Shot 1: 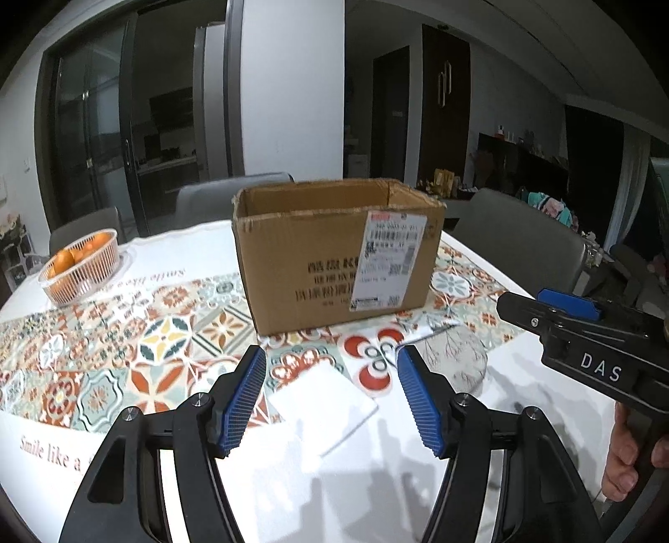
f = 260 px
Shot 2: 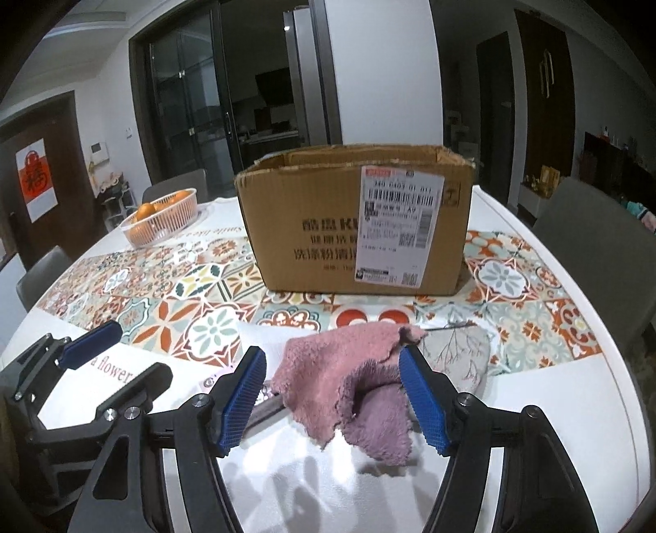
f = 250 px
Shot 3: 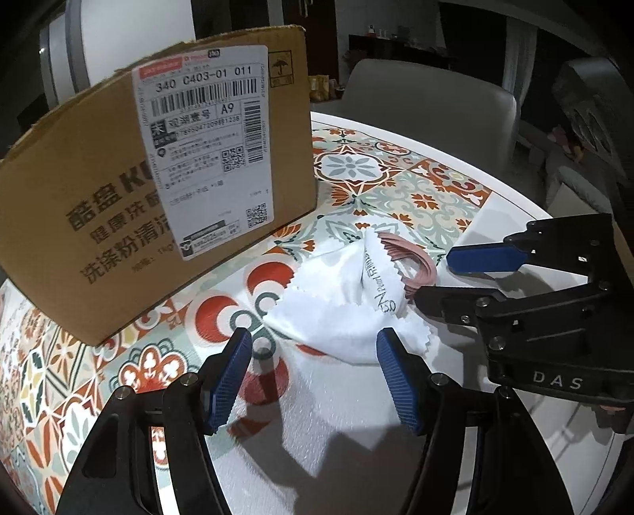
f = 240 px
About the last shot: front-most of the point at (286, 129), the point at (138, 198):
the point at (138, 198)
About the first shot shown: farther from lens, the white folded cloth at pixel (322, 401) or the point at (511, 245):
the point at (511, 245)
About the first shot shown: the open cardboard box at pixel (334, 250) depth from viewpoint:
0.26 meters
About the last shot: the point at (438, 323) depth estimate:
0.13 meters
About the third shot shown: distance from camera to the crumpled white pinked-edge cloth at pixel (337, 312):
0.14 meters
